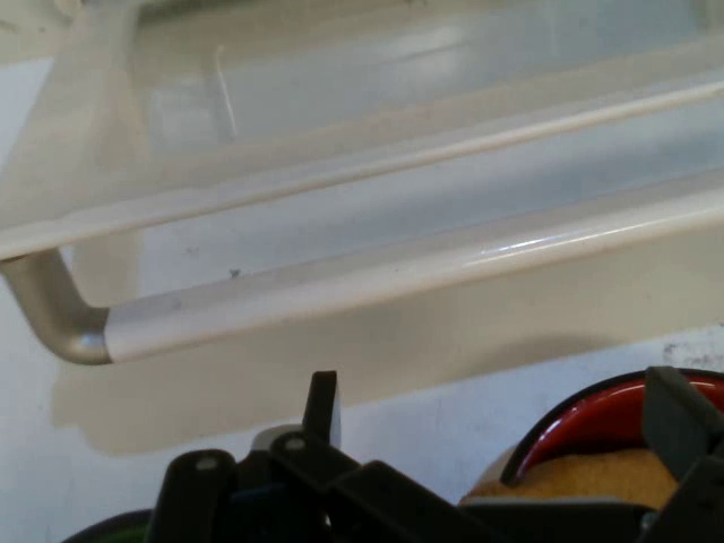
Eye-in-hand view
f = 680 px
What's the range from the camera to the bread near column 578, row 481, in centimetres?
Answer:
It's roughly 25.5 centimetres from the lens.
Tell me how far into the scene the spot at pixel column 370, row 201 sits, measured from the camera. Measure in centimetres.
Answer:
40.4 centimetres.
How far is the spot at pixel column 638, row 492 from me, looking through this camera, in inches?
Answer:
I'd estimate 10.1 inches.
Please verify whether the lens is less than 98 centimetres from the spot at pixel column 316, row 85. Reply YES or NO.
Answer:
YES
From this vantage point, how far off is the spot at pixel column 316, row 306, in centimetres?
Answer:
The spot at pixel column 316, row 306 sits about 24.6 centimetres away.
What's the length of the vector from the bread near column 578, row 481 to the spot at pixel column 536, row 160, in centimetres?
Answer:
Just about 20.9 centimetres.
